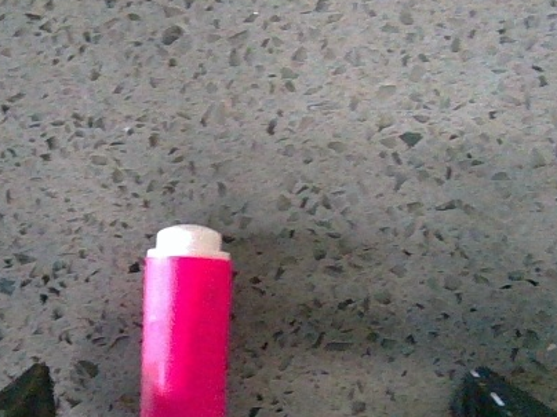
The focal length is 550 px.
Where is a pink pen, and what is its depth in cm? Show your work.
Location: (182, 405)
Opposite edges: (141, 403), (225, 406)
Apparent size = sqrt((225 - 141)^2 + (406 - 403)^2) = 84 px
Actual size ≈ 1.5 cm
Distance from the camera = focal length * actual size / apparent size = 550 * 1.5 / 84 = 9.8 cm
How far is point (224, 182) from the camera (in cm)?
10.8
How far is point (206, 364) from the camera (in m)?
0.096
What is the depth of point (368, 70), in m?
0.106
